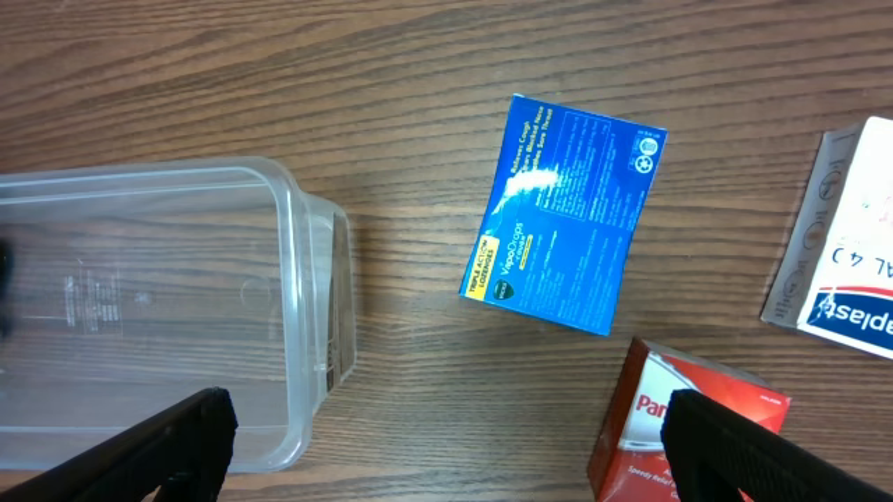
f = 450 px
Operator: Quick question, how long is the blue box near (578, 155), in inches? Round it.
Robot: Probably 4 inches.
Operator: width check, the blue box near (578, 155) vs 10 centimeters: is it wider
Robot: No
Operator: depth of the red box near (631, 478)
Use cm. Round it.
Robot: Its depth is about 23 centimeters.
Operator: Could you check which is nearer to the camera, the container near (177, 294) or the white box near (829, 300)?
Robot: The white box.
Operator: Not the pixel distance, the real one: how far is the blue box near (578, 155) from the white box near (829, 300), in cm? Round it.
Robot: ~14 centimeters
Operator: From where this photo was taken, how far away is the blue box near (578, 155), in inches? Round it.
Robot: 9 inches, roughly.
